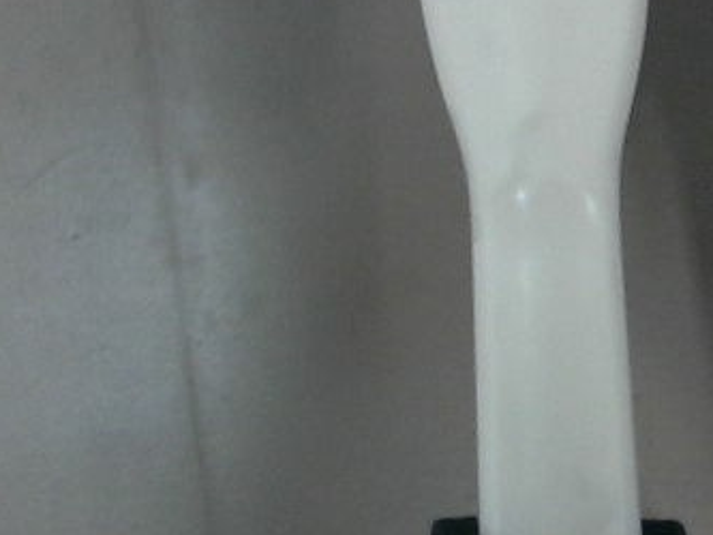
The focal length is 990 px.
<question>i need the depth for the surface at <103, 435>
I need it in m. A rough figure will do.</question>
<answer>0.29</answer>
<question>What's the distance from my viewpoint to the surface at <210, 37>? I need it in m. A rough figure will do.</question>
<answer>0.27</answer>
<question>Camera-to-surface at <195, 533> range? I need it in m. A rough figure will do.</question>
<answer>0.29</answer>
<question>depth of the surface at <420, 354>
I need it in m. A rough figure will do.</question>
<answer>0.27</answer>
